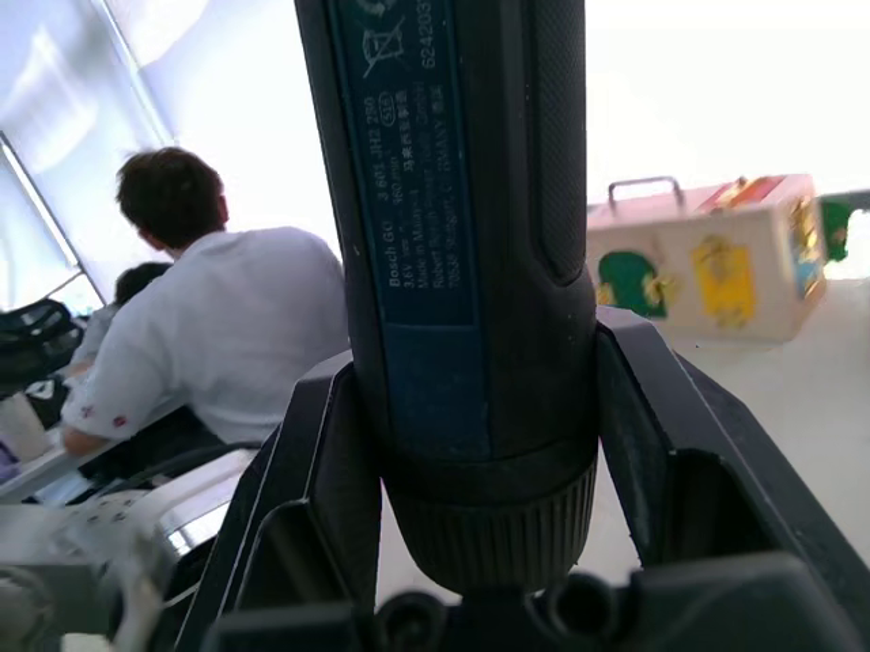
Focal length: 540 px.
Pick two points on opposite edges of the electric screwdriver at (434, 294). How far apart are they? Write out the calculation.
True size ≈ 3.3 cm
Edge pixels: (348, 298), (591, 288)
Apparent size = √((591 - 348)² + (298 - 288)²) = 243 px
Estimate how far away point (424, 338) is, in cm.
6.9
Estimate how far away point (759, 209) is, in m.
0.470
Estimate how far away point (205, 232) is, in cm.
109.9
